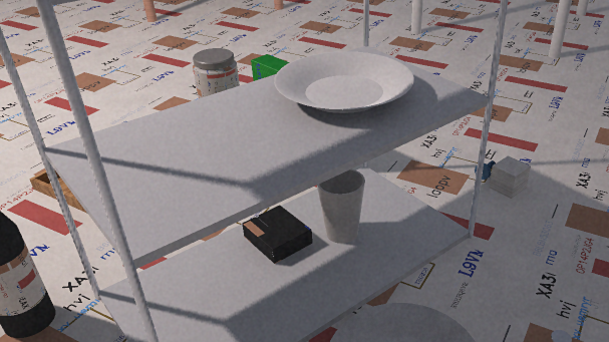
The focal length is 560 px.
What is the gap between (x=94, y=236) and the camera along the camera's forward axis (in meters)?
0.879

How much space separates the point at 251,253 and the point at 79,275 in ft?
0.779

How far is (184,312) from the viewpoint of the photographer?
2.363 feet

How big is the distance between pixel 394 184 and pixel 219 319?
378 millimetres

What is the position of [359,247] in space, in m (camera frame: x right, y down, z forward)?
(0.080, 0.110, 0.801)

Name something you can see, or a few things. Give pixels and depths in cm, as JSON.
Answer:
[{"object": "coin", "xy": [561, 338], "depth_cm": 64.9}, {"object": "plate", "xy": [343, 81], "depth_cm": 74.4}, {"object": "box", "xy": [277, 234], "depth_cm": 79.6}, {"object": "cup", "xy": [342, 206], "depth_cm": 76.4}]

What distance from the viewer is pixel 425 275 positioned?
2.488 feet

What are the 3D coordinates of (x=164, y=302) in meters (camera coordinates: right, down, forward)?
(-0.180, 0.170, 0.738)

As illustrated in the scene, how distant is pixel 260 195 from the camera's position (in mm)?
545

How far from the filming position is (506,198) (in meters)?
0.894

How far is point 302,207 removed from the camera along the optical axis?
0.891m

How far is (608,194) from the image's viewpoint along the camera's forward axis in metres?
0.886

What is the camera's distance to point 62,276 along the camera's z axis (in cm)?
80.8

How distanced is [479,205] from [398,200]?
0.131 meters
